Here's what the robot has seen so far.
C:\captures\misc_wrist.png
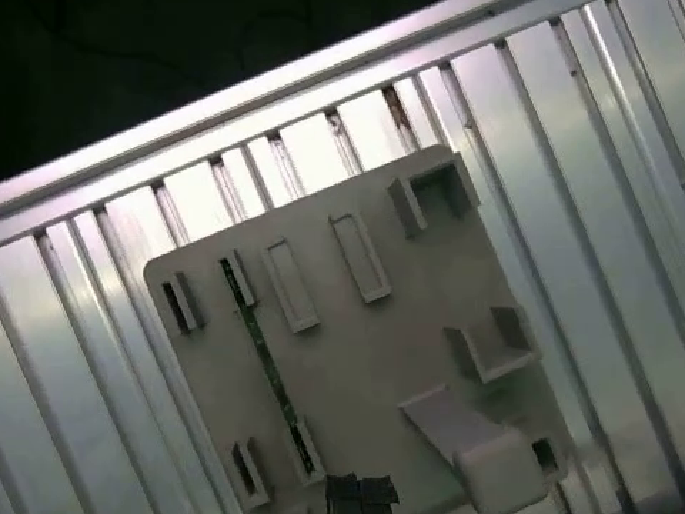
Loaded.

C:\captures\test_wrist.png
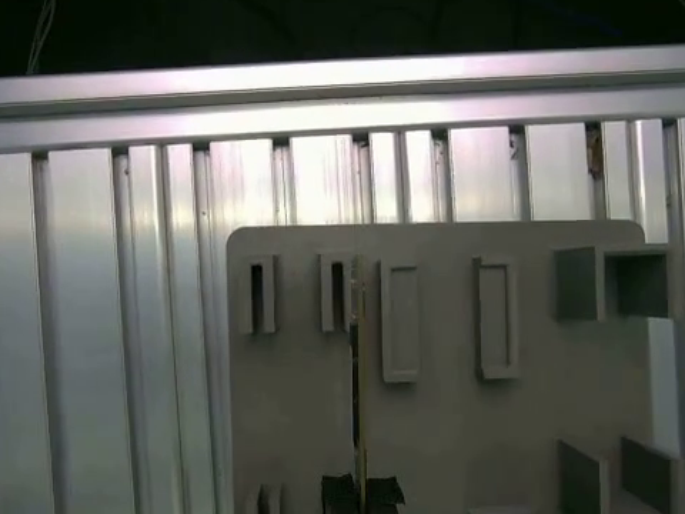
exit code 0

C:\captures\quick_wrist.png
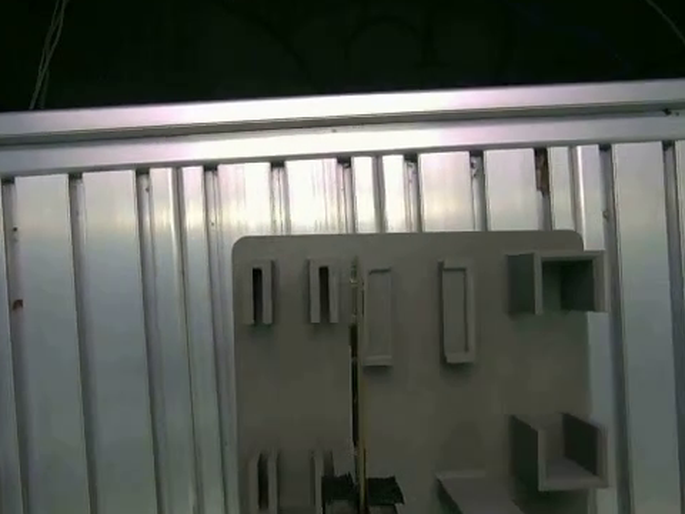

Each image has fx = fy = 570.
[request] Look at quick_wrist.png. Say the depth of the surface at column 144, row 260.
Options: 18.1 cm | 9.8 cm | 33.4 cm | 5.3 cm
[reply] 33.4 cm
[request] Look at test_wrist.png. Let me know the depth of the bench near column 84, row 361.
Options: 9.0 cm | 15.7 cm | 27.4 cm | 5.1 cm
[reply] 27.4 cm
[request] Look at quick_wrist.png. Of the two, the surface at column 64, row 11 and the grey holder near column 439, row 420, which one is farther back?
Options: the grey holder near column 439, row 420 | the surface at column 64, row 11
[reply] the surface at column 64, row 11
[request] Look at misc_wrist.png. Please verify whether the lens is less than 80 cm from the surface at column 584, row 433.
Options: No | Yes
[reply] Yes
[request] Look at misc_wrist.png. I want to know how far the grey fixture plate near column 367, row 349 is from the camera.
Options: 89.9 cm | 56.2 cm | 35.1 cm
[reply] 35.1 cm
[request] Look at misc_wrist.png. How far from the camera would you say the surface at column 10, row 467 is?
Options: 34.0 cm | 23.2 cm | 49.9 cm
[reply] 34.0 cm
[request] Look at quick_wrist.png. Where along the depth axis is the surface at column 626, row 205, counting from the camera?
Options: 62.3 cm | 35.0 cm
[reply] 35.0 cm
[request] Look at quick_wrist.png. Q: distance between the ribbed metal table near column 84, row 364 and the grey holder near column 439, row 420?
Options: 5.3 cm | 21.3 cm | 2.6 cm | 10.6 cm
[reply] 21.3 cm
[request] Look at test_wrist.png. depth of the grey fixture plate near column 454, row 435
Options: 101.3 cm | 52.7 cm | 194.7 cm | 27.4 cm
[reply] 27.4 cm
